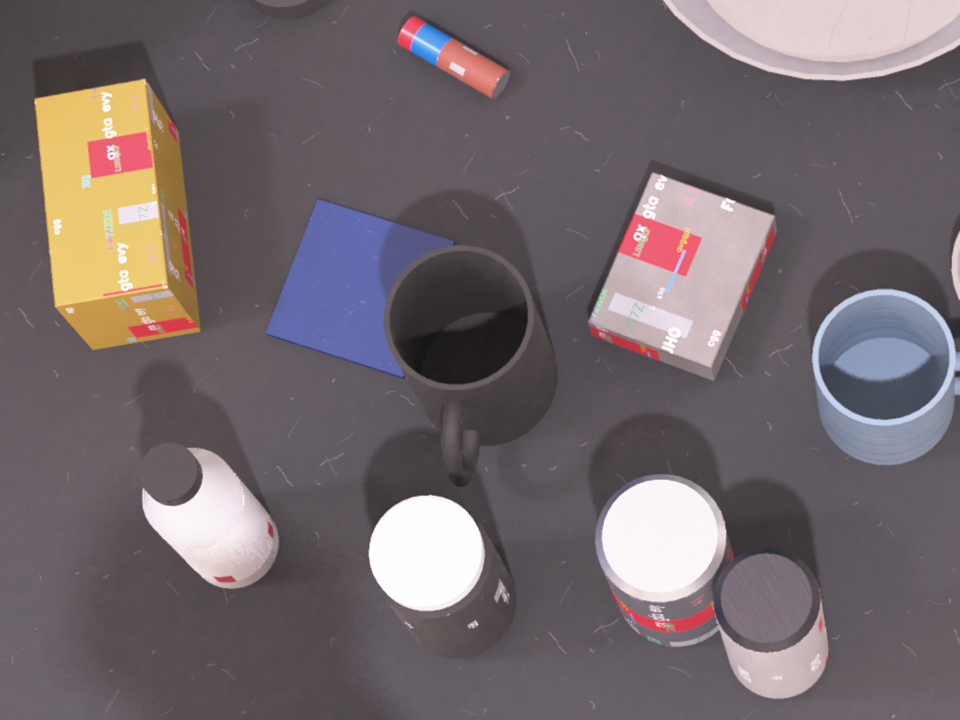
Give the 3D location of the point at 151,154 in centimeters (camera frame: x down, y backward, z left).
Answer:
(-11.2, -175.0, 17.9)

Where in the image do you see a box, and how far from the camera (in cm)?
(683, 276), 174.8 cm

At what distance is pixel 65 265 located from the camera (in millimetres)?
1738

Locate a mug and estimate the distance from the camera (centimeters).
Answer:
(466, 341), 177.9 centimeters

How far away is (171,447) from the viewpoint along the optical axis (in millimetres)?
1619

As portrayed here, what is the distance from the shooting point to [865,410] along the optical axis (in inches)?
68.43

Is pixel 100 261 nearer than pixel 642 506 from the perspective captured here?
No

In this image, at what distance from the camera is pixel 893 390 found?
1739 mm

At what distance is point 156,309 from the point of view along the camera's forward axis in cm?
176.0

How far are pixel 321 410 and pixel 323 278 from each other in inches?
2.99

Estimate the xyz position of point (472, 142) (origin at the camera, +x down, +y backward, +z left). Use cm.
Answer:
(-12.3, -181.7, 0.4)

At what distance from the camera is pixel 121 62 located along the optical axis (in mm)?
1860

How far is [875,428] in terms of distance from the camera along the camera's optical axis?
1661 mm

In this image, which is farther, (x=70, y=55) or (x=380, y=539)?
(x=70, y=55)

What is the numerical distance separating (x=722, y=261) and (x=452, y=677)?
26.9cm

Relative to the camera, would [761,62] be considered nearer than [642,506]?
No

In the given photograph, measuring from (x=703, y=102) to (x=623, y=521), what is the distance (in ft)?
0.980

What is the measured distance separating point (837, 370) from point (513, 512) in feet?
0.632

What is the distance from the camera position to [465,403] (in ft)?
5.519
